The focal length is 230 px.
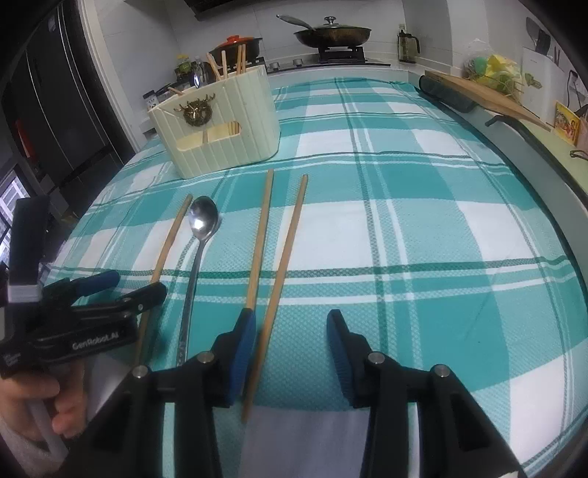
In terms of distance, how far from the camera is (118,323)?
0.105 m

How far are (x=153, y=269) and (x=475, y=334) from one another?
0.924ft

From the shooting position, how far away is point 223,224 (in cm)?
21.8

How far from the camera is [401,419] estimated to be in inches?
1.82

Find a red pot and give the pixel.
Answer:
[239,42]

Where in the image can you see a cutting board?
(488,96)

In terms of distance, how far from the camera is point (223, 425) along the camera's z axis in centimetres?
10.6

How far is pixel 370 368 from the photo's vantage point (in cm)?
7.3

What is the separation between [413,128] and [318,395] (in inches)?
15.04

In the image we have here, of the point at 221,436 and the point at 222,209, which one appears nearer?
the point at 221,436

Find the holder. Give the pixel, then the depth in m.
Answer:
(217, 124), 0.236 m

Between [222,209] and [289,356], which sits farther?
[222,209]

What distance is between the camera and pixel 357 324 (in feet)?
0.442

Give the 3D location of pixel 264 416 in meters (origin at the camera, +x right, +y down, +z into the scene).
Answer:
(-0.015, 0.095, 0.108)

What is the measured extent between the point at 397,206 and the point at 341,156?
0.351 ft

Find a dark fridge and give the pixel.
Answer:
(55, 110)

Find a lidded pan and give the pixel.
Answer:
(330,33)

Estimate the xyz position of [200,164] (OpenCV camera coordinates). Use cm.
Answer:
(-12.6, -12.6, 28.3)

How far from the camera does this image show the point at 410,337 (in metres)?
0.120

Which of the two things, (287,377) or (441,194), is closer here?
(287,377)

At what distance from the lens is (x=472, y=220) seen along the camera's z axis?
0.161 m

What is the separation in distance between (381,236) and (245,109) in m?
0.207
